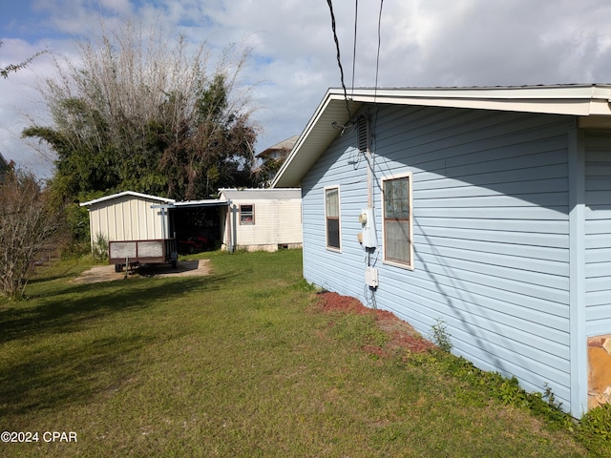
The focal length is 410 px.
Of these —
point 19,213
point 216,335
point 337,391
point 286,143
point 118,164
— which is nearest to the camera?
point 337,391

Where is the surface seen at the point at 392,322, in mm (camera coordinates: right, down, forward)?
(1308, 1393, 6109)

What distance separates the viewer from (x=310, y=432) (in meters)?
3.46

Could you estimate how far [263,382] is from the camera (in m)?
4.49

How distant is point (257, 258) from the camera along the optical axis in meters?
16.7

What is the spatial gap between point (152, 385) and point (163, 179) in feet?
59.4

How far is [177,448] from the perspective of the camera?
327 centimetres

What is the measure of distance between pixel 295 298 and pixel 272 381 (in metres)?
4.26

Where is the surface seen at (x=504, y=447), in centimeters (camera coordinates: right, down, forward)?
(150, 166, 309)

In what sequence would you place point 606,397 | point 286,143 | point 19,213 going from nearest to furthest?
point 606,397 → point 19,213 → point 286,143

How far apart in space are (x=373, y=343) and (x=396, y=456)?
236cm

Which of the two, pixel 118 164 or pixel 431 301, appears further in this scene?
pixel 118 164

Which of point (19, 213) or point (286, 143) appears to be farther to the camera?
point (286, 143)

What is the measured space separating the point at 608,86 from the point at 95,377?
559 cm

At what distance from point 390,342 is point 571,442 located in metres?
2.47

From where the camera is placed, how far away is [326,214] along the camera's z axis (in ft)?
30.0

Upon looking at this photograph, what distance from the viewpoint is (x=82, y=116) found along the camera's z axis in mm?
22719

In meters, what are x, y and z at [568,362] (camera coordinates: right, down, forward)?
(2.15, 1.09, 3.34)

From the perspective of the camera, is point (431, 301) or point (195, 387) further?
point (431, 301)

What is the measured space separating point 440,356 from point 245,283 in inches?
274

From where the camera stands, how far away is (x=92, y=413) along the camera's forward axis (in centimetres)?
388

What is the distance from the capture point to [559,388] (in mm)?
3428

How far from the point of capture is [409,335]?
559 cm
